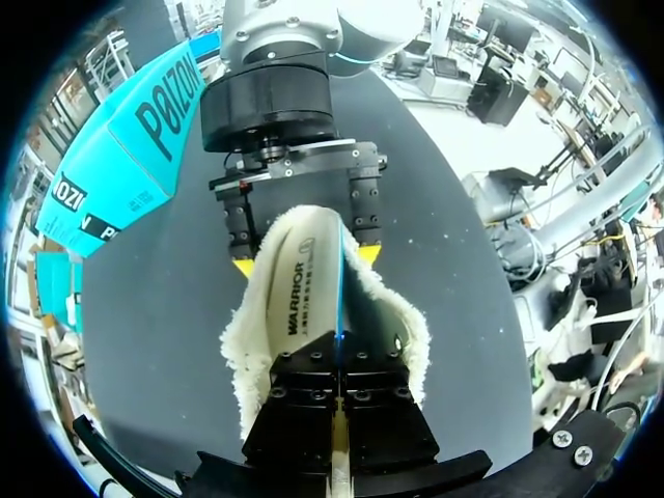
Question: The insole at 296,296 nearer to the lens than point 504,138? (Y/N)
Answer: Y.

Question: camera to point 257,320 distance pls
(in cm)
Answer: Looks like 11.6 centimetres.

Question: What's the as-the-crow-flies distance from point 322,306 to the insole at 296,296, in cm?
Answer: About 2.0 centimetres.

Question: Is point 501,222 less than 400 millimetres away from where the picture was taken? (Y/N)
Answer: N.

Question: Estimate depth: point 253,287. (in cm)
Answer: The depth is 12.7 centimetres.

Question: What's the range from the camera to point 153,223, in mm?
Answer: 213 millimetres from the camera.

